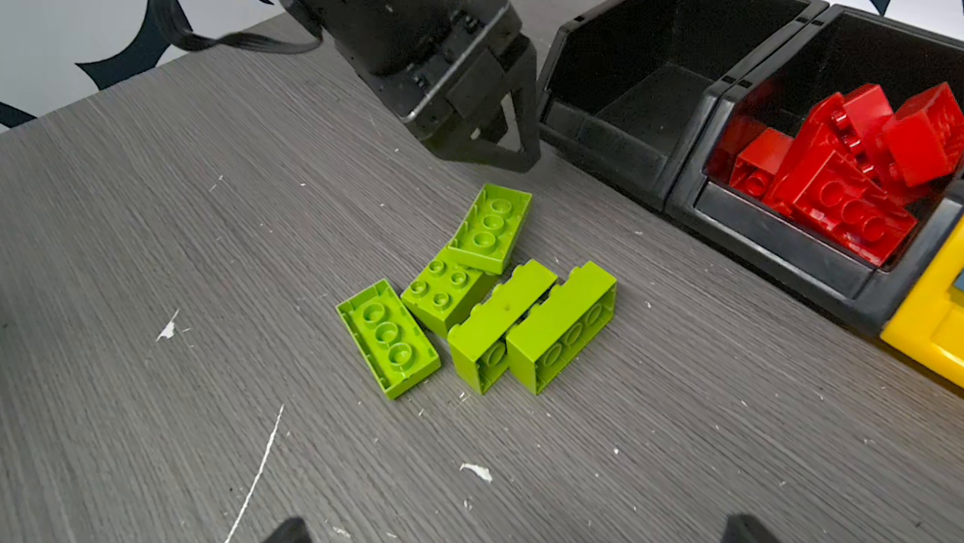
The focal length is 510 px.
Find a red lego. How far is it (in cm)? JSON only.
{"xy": [926, 135], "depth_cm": 24.7}
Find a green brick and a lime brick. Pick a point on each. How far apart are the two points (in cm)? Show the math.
Green brick: at (393, 344), depth ≈ 27.8 cm
Lime brick: at (479, 246), depth ≈ 29.2 cm
Gap in the image plane ≈ 6.7 cm
Depth gap = 29.2 − 27.8 = 1.4 cm
Total distance = √(gap in the image plane² + depth gap²) = √(6.7² + 1.4²) = 6.8 cm
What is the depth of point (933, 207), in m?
0.233
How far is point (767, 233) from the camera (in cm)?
27.3
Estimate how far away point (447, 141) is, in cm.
24.6
